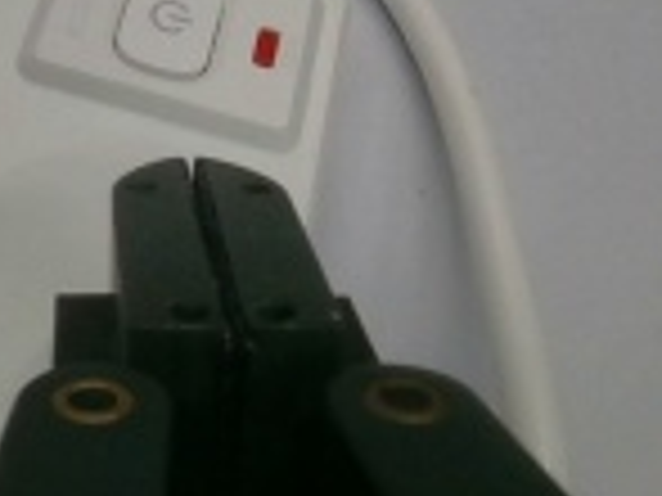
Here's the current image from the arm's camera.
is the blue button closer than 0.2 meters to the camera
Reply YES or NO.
blue button not visible

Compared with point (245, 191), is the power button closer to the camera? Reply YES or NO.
NO

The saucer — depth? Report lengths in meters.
not in the image

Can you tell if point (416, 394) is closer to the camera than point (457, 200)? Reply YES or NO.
YES

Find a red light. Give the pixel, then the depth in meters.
(267, 51), 0.14 meters

